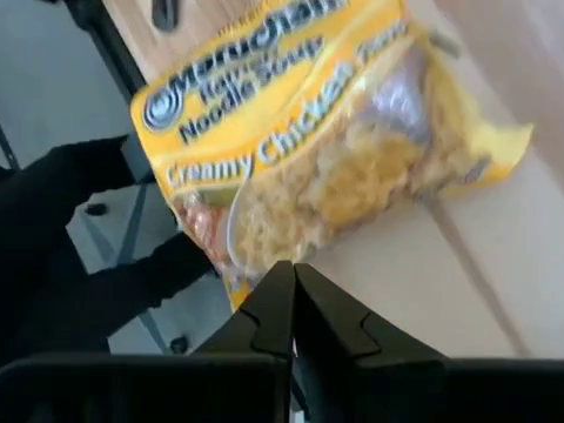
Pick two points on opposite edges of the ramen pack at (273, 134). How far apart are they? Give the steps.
Physical size ≈ 12.0 cm
Opposite edges: (158, 182), (443, 66)
Size in the image = √((443 - 158)² + (182 - 66)²) = 308 px
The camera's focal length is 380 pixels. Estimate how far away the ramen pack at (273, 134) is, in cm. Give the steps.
Depth = focal length · physical size / size in the image = 380 · 12.0 / 308 = 14.8 cm
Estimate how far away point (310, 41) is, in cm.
13.6
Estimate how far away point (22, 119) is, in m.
1.661
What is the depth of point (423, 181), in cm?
13.3
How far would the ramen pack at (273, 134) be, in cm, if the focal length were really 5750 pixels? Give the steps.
Depth = focal length · physical size / size in the image = 5750 · 12.0 / 308 = 224.0 cm
